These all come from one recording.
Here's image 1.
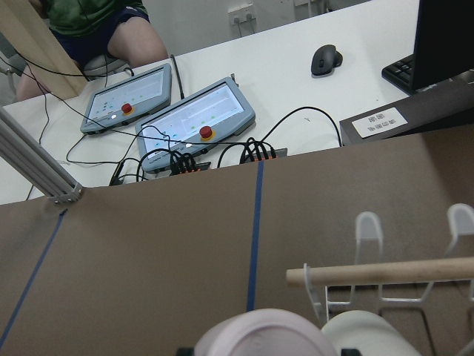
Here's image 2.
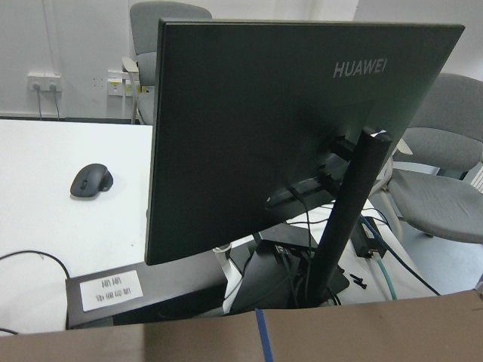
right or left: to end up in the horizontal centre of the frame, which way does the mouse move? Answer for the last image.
right
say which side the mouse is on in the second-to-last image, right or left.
right
